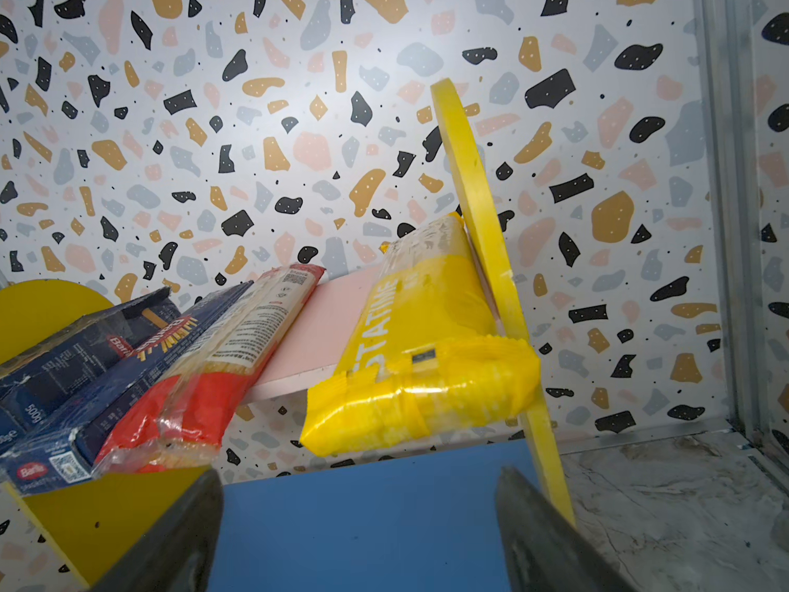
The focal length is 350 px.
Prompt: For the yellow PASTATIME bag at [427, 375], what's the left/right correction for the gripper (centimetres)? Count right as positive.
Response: 2.7

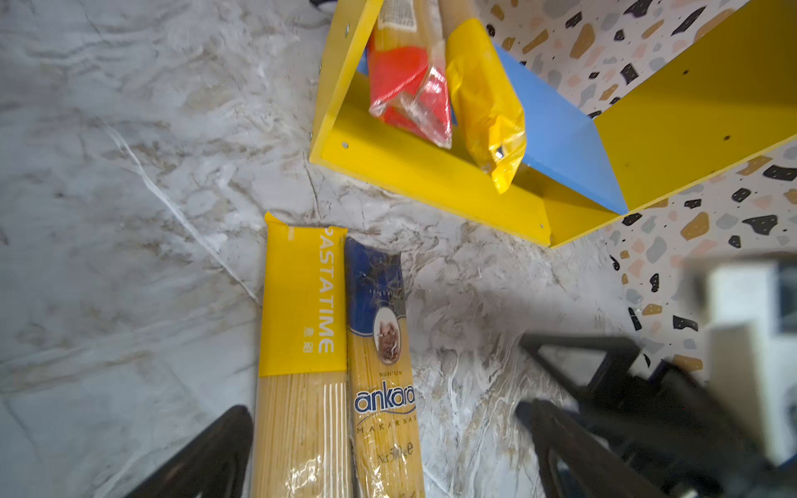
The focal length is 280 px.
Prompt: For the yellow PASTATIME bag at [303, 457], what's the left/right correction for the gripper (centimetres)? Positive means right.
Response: -7.2

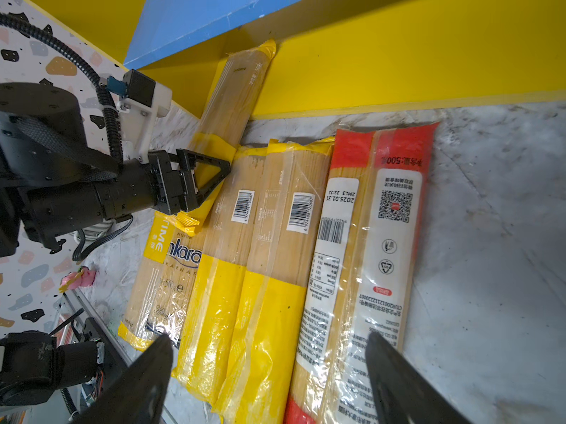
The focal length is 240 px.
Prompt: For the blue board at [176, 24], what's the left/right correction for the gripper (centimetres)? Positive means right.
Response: -9.2

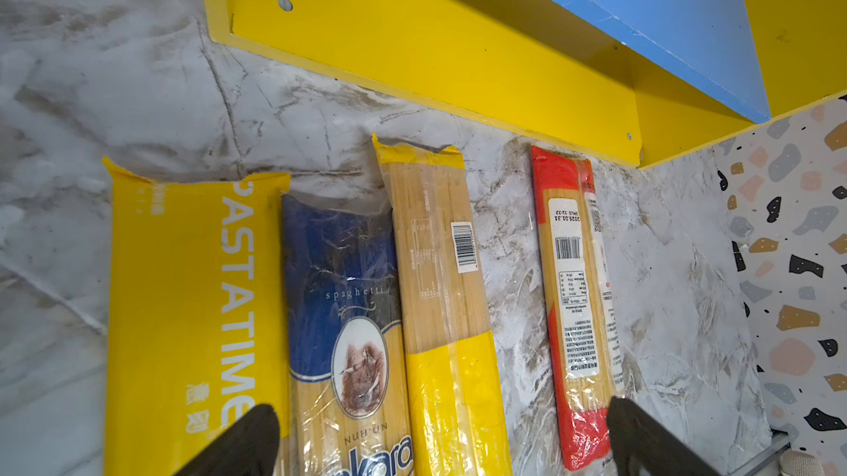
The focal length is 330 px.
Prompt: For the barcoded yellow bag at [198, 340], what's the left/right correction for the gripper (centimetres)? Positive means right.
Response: -12.6

